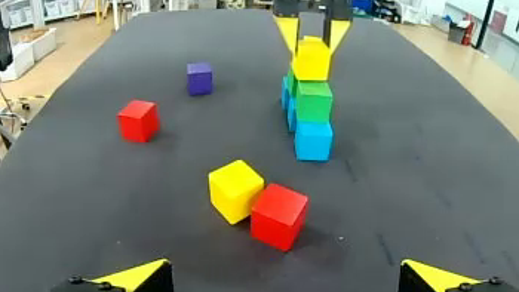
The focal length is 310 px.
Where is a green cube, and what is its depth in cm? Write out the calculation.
Position in the image: (315, 98)
Edge pixels: (313, 82), (313, 122)
Size in pixels = 122 − 82 = 40 px
True size ≈ 3.7 cm
Depth = focal length × true size ÷ size in pixels = 310 × 3.7 ÷ 40 = 28.7 cm
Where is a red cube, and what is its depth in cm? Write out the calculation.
Position in the image: (279, 211)
Edge pixels: (264, 242), (290, 190)
Size in pixels = √((290 − 264)² + (242 − 190)²) = 58 px
True size ≈ 4.1 cm
Depth = focal length × true size ÷ size in pixels = 310 × 4.1 ÷ 58 = 21.9 cm
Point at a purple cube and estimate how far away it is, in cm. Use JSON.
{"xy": [196, 70], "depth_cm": 35.8}
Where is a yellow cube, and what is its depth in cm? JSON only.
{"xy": [236, 184], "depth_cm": 21.6}
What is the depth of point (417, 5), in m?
4.255
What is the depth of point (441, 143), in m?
0.351
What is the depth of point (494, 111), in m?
2.251
